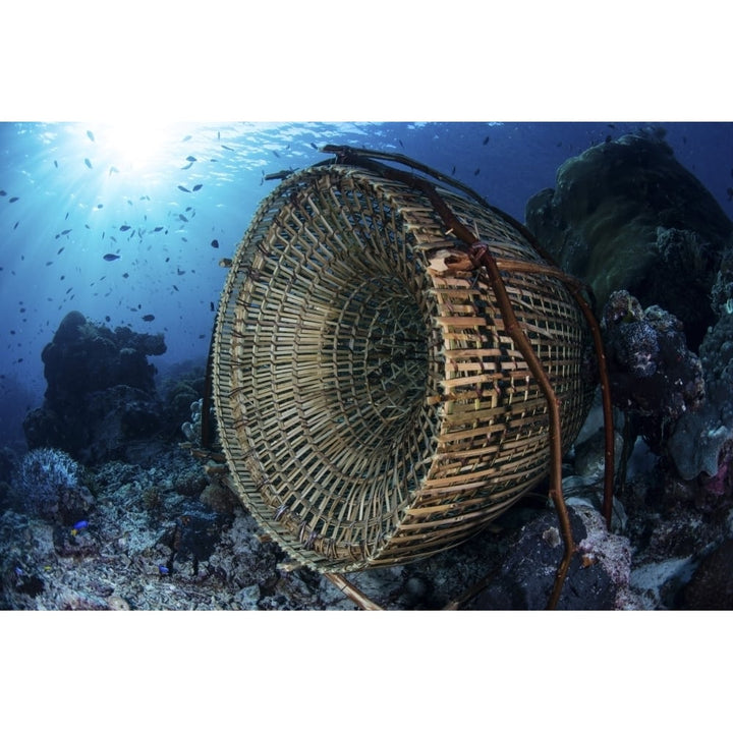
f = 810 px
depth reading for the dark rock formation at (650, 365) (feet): 7.7
